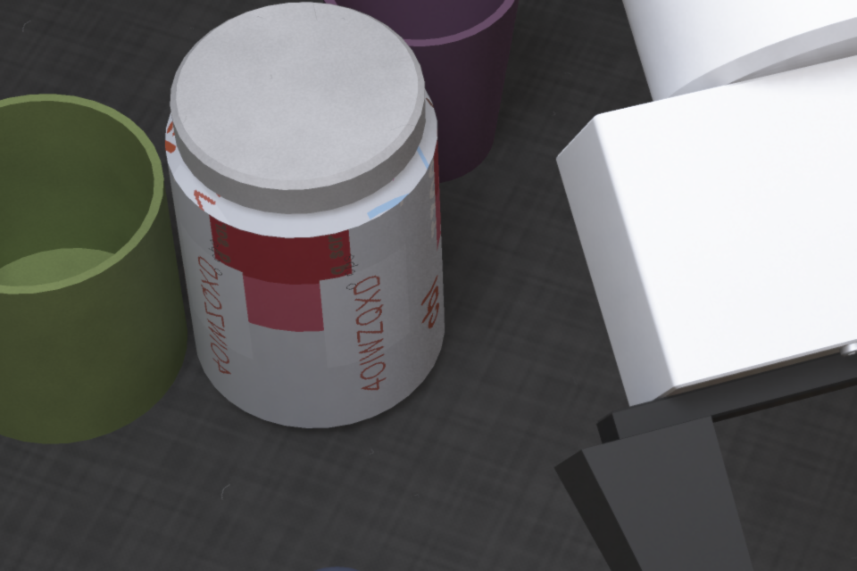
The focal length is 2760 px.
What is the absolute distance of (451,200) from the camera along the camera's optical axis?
0.97m

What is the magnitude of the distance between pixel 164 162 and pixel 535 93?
136 mm

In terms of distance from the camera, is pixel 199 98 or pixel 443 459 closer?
pixel 199 98

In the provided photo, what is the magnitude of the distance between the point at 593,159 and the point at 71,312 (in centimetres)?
36.6

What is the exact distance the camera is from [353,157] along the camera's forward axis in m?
0.82

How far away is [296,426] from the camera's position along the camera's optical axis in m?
0.90

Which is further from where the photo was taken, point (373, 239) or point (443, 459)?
point (443, 459)

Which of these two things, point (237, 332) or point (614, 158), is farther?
point (237, 332)

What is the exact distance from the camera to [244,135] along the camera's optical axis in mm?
823

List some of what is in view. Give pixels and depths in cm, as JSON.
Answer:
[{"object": "jar", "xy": [308, 213], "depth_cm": 82.3}]

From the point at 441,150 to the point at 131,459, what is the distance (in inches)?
6.10

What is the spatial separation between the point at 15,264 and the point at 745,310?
48.2 centimetres

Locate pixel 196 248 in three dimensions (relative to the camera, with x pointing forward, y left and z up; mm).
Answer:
(853, 72, 11)

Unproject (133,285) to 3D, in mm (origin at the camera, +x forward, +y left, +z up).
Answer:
(865, 93, 0)

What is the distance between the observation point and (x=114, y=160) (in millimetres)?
907

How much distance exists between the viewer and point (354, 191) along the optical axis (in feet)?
2.69

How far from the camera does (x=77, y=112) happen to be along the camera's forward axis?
89.6 cm

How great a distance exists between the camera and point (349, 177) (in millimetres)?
814
